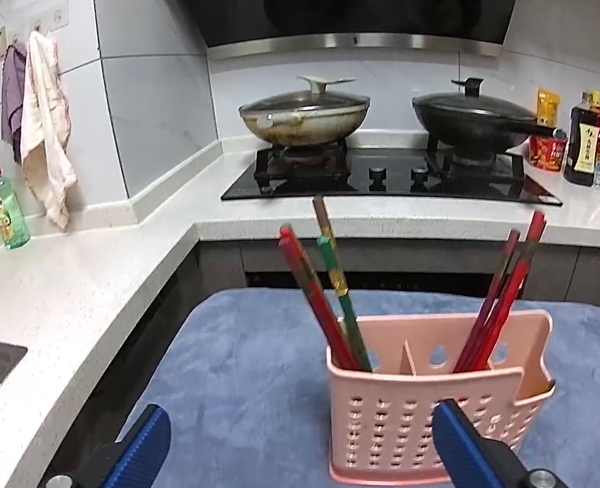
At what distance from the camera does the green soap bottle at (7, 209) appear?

About 70.3 cm from the camera.

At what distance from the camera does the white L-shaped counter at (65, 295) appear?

About 50.9 cm from the camera.

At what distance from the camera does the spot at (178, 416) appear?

About 36.5 cm from the camera.

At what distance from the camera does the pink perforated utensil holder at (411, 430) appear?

About 24.3 cm from the camera.

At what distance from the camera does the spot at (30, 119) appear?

About 59.3 cm from the camera.

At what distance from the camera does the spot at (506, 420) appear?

About 24.0 cm from the camera.

